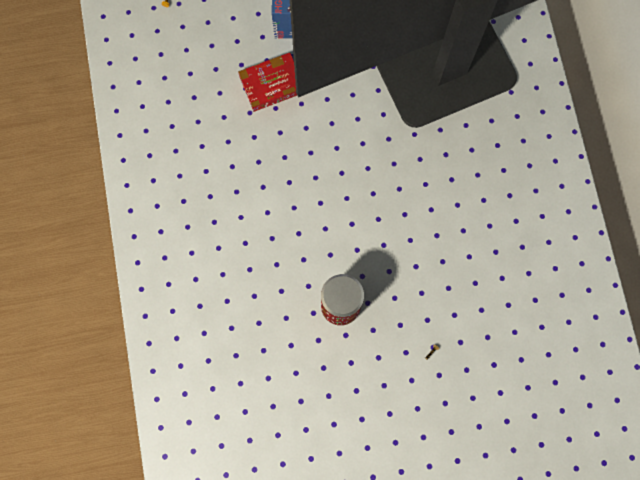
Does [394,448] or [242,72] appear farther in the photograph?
[242,72]

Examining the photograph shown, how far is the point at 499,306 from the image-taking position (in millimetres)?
1382

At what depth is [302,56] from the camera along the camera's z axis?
46.19 inches

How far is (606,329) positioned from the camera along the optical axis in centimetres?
137.3

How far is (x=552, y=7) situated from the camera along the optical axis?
1.73 meters

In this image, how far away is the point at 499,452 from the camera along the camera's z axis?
133.0 cm

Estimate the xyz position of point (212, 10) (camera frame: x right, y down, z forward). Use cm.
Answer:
(-19.4, -41.4, 149.8)

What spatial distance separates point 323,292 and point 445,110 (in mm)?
415

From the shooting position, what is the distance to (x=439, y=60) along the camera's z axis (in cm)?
139.3

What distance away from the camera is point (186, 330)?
137.3 cm

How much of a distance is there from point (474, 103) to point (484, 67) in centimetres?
7.0

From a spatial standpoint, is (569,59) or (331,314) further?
(569,59)

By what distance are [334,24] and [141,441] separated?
720 mm

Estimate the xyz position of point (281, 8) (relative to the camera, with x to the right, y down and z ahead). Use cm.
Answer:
(-6.5, -38.9, 139.6)

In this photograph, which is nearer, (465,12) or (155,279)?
(465,12)

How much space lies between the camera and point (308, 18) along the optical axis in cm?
107.2

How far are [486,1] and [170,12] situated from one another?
0.60m
